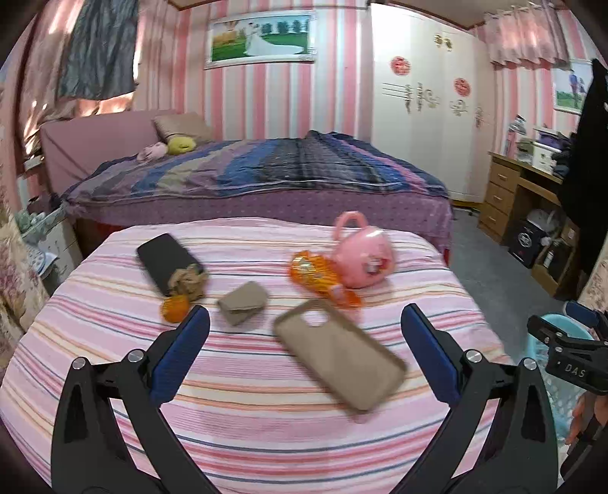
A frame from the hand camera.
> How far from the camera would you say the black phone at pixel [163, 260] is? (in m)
0.330
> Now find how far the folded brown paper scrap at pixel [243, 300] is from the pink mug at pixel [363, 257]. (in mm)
154
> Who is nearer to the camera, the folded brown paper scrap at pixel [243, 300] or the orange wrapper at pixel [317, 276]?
folded brown paper scrap
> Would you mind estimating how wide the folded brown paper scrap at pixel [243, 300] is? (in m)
0.038
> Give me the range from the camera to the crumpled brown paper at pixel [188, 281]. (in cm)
26.5
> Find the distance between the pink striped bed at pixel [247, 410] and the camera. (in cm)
16.2
